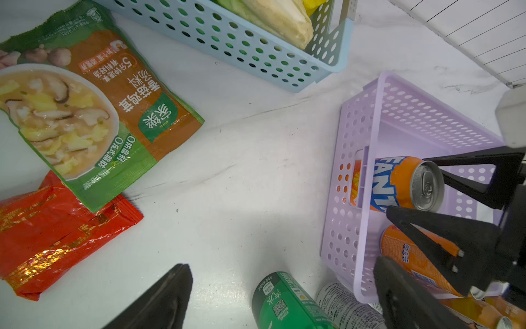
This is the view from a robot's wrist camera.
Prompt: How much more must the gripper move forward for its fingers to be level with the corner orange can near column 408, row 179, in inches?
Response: Roughly 3.9 inches.

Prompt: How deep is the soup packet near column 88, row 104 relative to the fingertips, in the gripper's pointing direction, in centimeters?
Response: Roughly 10.8 centimeters.

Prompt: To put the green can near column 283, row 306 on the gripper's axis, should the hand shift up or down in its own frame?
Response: Down.

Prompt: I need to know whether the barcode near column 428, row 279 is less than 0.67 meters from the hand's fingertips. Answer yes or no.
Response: Yes.

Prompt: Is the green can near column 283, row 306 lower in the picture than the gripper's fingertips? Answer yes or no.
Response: Yes.

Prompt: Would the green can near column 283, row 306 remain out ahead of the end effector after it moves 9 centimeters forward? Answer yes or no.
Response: No.

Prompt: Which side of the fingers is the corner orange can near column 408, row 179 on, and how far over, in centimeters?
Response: 13.8 centimeters to the right.

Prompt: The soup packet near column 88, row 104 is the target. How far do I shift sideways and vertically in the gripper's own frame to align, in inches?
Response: 6.5 inches to the left, 2.3 inches up.

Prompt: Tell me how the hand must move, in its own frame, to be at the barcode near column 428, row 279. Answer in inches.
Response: 8.1 inches to the right, 5.8 inches down, 3.6 inches forward.

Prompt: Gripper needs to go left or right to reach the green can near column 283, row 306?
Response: Right.

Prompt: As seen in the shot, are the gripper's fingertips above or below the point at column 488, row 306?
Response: Above.

